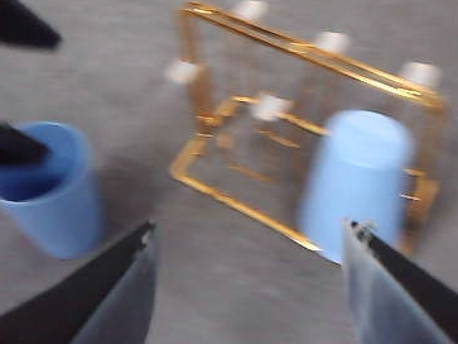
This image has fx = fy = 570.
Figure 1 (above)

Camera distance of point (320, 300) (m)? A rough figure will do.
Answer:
0.48
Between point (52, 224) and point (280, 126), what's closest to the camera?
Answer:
point (52, 224)
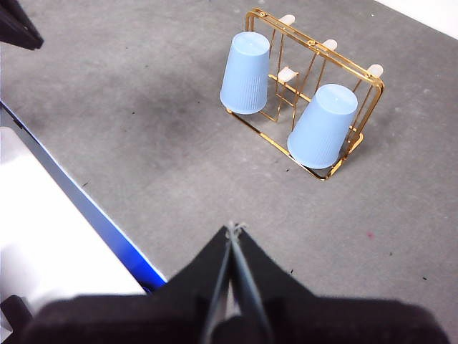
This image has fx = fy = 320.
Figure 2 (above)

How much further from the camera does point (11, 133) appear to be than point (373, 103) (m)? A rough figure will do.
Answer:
0.12
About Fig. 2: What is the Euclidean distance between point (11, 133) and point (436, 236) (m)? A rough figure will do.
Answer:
0.70
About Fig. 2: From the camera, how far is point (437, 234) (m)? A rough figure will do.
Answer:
0.48
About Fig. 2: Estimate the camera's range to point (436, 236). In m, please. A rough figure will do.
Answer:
0.48
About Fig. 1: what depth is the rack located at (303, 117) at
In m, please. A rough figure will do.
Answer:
0.60
